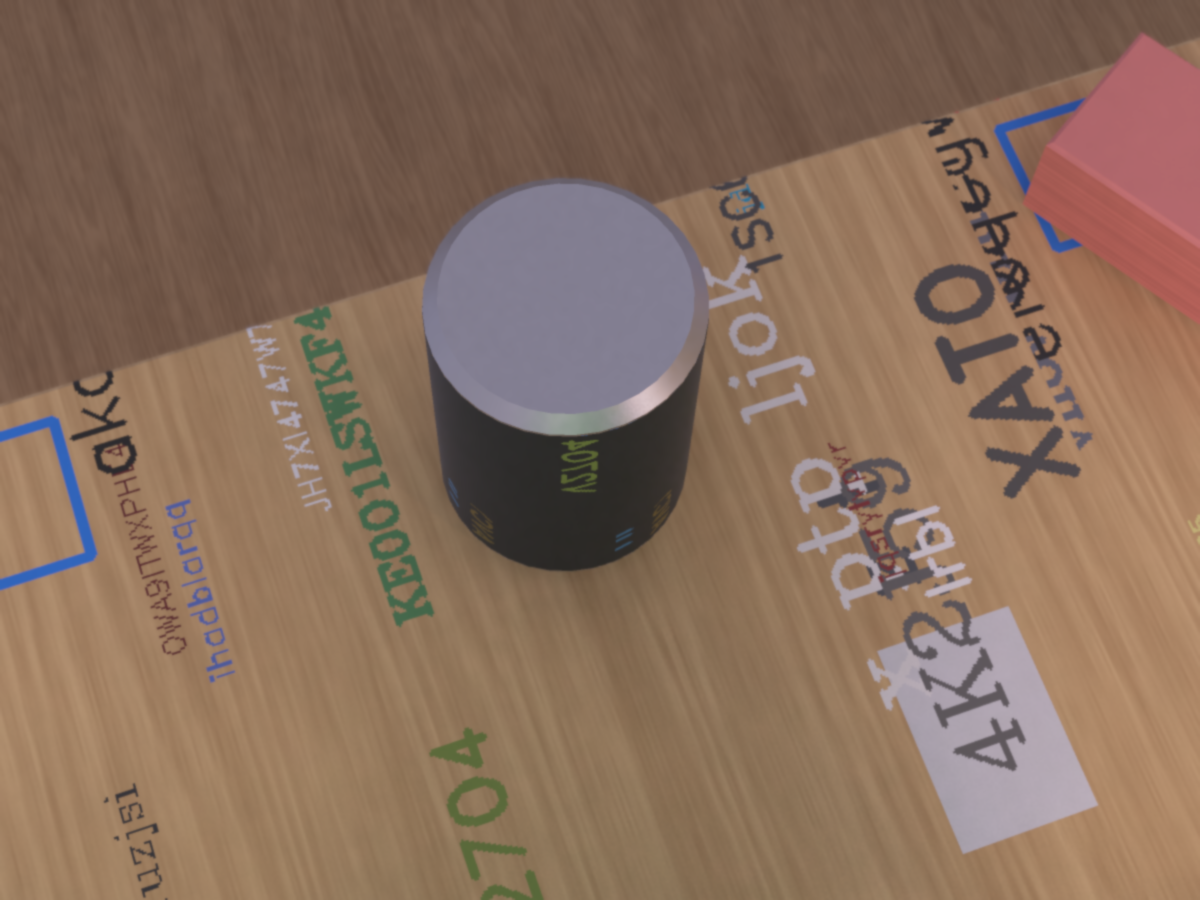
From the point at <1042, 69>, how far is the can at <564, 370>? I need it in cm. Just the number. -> 121.6
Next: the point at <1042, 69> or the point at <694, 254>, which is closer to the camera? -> point at <694, 254>
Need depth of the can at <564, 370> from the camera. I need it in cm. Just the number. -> 55.2
